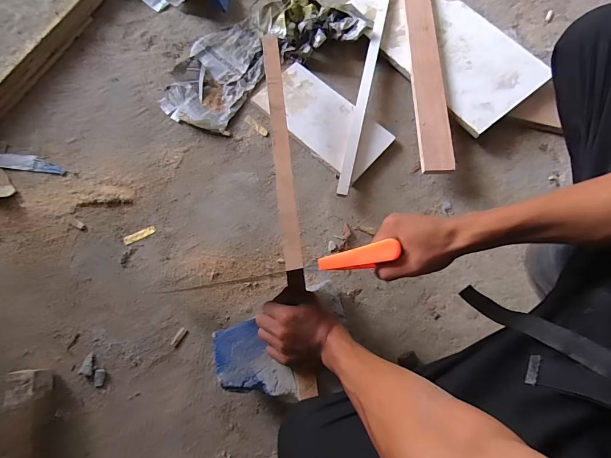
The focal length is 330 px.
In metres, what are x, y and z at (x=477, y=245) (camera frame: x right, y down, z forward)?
(0.183, 0.017, 0.353)

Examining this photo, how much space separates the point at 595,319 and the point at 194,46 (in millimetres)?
821

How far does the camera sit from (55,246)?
59.8cm

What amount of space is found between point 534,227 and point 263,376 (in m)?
0.389

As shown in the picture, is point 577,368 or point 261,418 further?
point 261,418

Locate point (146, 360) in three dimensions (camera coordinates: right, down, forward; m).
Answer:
(-0.263, 0.218, 0.551)

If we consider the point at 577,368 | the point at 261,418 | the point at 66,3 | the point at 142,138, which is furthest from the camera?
the point at 66,3

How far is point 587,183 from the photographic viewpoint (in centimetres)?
31.9

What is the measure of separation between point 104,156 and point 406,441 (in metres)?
0.686

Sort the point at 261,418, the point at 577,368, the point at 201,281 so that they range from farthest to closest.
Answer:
the point at 201,281, the point at 261,418, the point at 577,368

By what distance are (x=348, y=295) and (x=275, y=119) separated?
1.073ft

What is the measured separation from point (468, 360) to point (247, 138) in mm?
536

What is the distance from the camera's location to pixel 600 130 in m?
0.411

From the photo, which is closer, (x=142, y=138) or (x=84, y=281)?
(x=84, y=281)

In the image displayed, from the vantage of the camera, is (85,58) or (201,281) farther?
(85,58)

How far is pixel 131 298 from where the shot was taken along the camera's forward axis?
0.574 m

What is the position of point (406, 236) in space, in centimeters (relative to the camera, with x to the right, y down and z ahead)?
(10.9, 0.8, 35.8)

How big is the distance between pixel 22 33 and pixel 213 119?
0.485m

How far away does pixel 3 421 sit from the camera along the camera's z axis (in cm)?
48.9

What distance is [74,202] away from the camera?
0.621 metres

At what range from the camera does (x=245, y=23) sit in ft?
2.416

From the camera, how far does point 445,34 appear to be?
2.352ft

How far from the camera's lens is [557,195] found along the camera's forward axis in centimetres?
32.4
